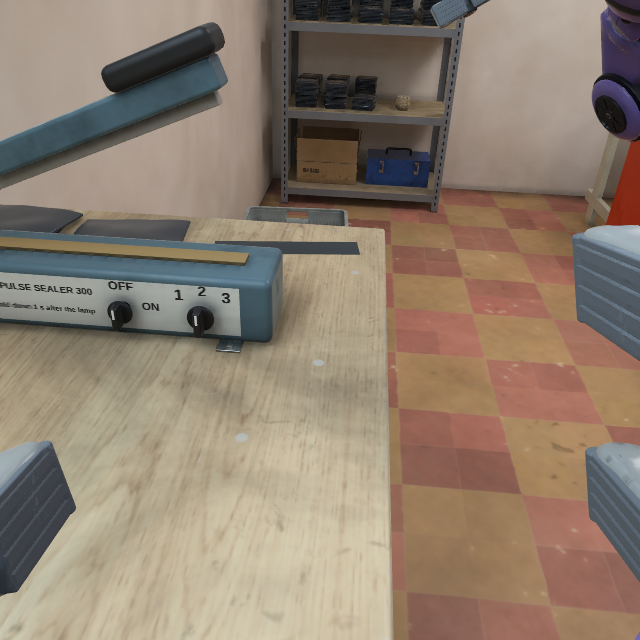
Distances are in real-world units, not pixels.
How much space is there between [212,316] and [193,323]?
0.020 metres

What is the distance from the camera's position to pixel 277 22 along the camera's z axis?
10.939ft

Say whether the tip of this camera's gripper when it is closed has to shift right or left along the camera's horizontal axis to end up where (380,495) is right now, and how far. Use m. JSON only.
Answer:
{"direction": "right", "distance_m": 0.044}

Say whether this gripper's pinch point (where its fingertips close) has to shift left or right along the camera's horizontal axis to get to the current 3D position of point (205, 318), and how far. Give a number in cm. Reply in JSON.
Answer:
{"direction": "left", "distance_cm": 10.5}

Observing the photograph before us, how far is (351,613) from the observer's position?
34.0 cm

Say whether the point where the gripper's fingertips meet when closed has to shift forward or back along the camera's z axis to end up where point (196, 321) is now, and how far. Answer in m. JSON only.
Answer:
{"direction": "forward", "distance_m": 0.388}

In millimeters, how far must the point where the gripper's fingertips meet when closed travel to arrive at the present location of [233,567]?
258

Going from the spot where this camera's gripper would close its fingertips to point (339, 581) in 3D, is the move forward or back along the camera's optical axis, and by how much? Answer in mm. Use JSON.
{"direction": "forward", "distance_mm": 213}

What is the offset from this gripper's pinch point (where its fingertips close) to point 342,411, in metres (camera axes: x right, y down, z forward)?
(0.020, 0.050, 0.349)

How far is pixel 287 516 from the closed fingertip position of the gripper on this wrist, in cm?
27.6

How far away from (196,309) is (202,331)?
0.022 metres

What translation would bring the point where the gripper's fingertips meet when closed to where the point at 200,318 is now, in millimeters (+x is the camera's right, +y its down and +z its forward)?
(-108, -28, 390)

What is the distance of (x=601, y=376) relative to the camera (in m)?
2.049

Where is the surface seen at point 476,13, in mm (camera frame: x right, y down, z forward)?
(860, -1684, 3226)

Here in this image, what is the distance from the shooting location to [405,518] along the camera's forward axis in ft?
4.906

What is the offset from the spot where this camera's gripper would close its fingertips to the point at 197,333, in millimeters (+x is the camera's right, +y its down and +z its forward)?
(-111, -15, 395)

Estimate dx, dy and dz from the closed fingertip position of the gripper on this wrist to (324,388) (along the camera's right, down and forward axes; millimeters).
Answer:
(5, 34, 375)

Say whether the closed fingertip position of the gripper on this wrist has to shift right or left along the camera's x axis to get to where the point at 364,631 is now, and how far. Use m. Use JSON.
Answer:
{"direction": "right", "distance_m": 0.026}

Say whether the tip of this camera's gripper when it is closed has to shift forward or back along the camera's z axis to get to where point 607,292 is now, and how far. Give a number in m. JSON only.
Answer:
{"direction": "back", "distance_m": 0.029}

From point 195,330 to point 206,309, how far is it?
0.022 m
